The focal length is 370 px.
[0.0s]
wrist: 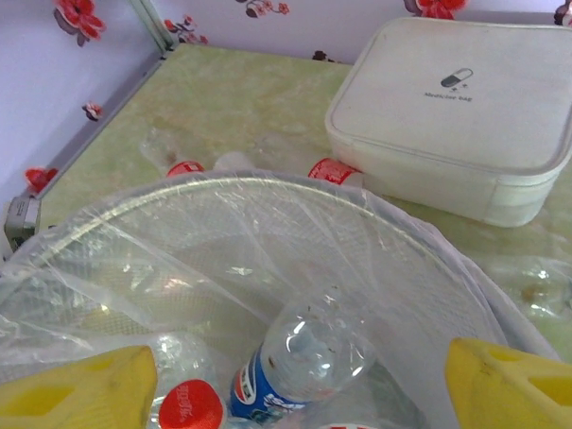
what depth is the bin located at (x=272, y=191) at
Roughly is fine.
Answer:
about 8 inches
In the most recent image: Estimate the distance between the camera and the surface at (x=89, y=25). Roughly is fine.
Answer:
about 29 inches
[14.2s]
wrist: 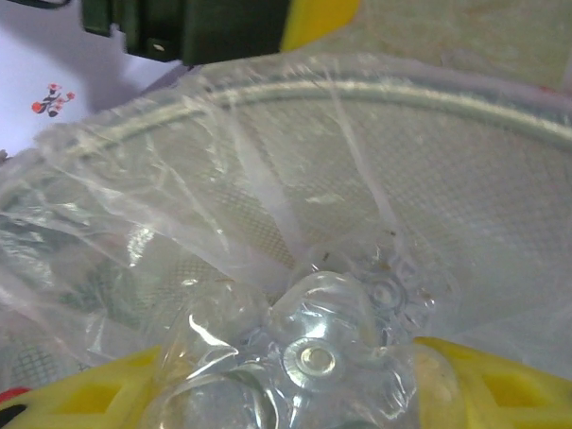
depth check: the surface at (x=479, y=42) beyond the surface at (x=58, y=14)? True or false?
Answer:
false
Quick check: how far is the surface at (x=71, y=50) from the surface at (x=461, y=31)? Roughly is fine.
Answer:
about 24 inches
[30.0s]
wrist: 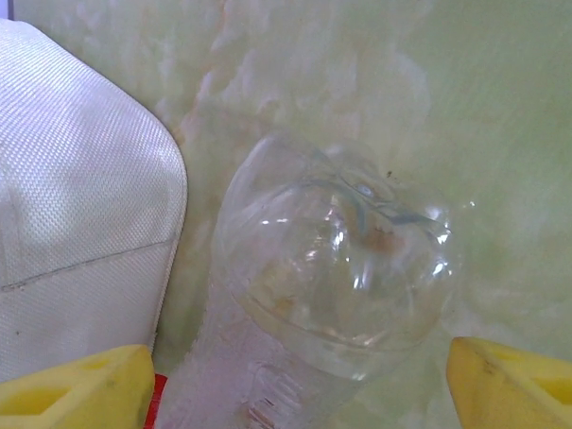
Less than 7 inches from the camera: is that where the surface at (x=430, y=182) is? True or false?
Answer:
true
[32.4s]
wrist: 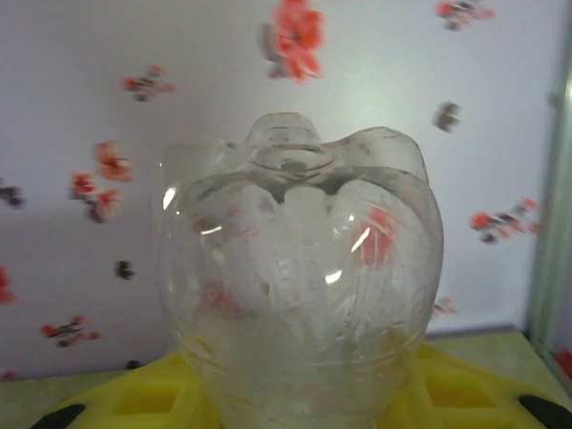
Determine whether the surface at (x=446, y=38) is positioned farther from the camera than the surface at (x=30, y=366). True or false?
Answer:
false
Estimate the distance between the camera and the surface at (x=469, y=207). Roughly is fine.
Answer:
about 23 inches
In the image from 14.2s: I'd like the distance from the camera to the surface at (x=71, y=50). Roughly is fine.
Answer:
about 24 inches
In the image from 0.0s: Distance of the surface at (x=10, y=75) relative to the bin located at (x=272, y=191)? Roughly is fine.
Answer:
about 27 inches
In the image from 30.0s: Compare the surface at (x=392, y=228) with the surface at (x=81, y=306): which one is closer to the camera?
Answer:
the surface at (x=392, y=228)
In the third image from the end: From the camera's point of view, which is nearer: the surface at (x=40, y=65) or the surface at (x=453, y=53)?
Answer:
the surface at (x=453, y=53)
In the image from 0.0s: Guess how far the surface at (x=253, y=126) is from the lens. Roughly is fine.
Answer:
about 24 inches
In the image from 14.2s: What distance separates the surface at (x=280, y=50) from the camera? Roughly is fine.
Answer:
about 5 inches
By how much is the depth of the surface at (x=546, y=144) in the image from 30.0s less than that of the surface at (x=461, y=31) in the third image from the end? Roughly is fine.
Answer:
16 inches
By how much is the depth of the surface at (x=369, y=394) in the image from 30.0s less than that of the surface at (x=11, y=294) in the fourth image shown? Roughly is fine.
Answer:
22 inches
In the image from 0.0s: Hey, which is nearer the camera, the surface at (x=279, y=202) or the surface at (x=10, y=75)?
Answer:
the surface at (x=279, y=202)
